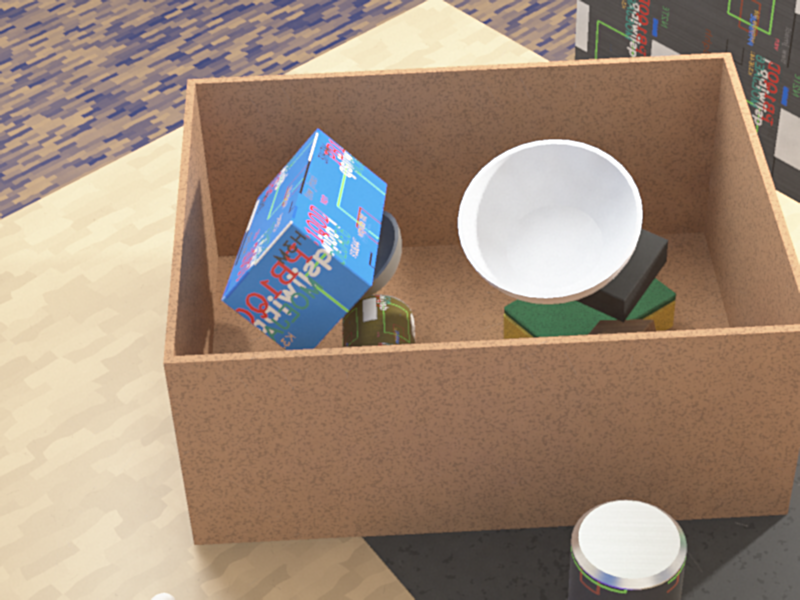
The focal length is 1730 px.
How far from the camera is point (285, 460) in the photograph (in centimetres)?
110.7

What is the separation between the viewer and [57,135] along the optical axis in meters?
2.997

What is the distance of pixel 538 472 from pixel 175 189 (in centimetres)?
47.4

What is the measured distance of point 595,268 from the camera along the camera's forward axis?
3.814 ft

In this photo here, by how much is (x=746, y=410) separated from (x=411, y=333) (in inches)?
10.42

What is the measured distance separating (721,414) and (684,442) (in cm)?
3.2

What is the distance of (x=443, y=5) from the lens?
164.7 centimetres

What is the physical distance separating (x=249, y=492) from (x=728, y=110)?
0.450m

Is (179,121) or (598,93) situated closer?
(598,93)

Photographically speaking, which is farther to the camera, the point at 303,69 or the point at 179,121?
the point at 179,121

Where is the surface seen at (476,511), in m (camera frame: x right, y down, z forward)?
(0.051, 0.141, 1.148)

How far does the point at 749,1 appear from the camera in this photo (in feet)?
5.398

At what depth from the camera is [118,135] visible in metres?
2.992

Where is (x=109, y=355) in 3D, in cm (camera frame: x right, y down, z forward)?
(-21.9, 4.2, 130.0)

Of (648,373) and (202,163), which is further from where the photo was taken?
(202,163)

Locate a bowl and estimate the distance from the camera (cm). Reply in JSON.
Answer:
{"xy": [550, 221], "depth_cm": 118.7}

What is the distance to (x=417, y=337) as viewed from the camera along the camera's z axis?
1299 millimetres

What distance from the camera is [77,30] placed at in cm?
324.3
